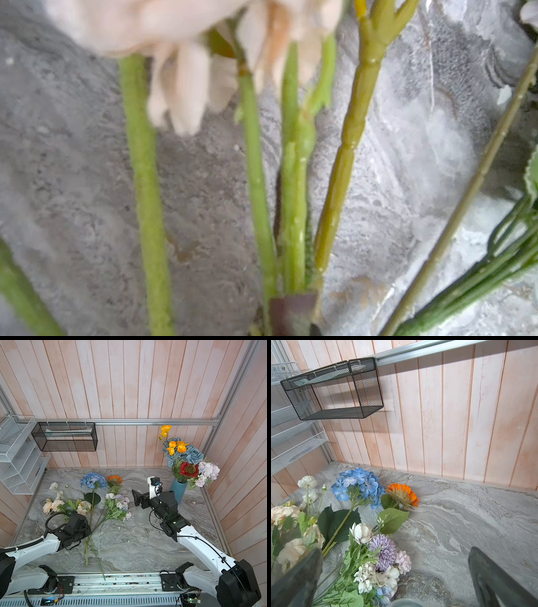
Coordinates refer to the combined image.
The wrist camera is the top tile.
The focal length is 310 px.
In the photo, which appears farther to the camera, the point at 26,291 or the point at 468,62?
the point at 468,62

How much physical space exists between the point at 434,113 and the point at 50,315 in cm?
15.7

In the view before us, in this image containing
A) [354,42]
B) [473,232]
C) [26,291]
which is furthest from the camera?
[473,232]

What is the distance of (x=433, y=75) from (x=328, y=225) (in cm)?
8.6

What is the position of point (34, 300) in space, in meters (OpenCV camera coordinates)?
(-0.063, 0.034, 0.087)

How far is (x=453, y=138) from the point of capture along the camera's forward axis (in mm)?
142

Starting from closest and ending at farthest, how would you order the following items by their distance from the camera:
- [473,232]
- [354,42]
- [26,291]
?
1. [26,291]
2. [354,42]
3. [473,232]

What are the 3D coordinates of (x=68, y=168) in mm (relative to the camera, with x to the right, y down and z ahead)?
(-57, 0, 91)

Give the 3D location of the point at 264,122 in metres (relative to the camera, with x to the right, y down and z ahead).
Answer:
(-0.001, -0.015, 0.111)

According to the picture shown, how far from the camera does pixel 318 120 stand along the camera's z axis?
0.387 ft

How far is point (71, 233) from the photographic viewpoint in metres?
0.091

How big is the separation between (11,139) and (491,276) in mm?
160

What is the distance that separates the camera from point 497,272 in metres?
0.111

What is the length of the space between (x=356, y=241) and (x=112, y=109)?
9.7 centimetres

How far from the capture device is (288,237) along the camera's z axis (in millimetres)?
86

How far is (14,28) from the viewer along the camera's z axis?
0.287ft

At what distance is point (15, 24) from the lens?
8.8 cm

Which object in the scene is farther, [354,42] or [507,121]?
[507,121]

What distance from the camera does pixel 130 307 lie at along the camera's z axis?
3.79 inches

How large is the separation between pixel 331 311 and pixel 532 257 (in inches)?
3.14

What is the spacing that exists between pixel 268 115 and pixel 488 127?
0.381 feet

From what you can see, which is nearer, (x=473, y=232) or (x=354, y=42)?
(x=354, y=42)

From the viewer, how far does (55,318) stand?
0.090 m
